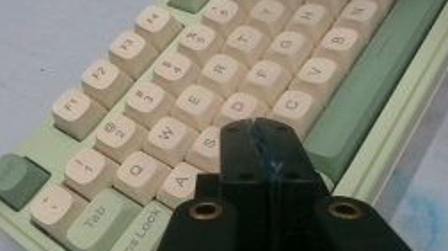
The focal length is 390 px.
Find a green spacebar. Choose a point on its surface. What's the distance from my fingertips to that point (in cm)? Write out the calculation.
Where the fingertips would meet: pixel (250, 161), depth ≈ 10.8 cm
Green spacebar: pixel (376, 75), depth ≈ 14.8 cm
Forward = object depth − fingertip depth = 14.8 − 10.8 = 4.0 cm
Right of the fingertips ≈ 5.0 cm
Down from the fingertips ≈ -3.5 cm
Distance = √(forward² + right² + down²) = √(4.0² + 5.0² + (-3.5)²) = 7.3 cm
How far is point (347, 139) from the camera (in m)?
0.14
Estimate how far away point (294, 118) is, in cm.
14.4
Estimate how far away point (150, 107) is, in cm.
15.9
